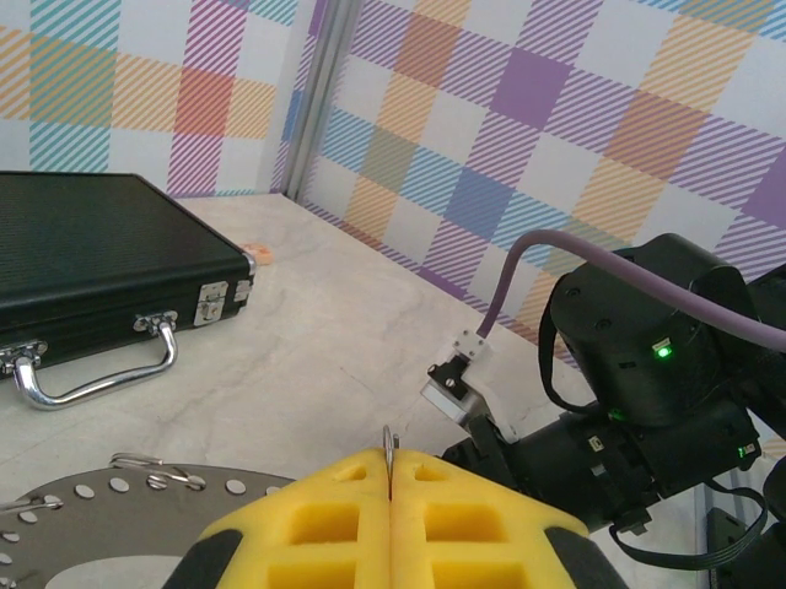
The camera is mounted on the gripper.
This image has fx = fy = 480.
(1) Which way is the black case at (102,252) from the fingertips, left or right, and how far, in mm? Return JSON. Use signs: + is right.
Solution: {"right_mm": -216}
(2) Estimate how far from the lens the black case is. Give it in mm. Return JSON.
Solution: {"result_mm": 364}
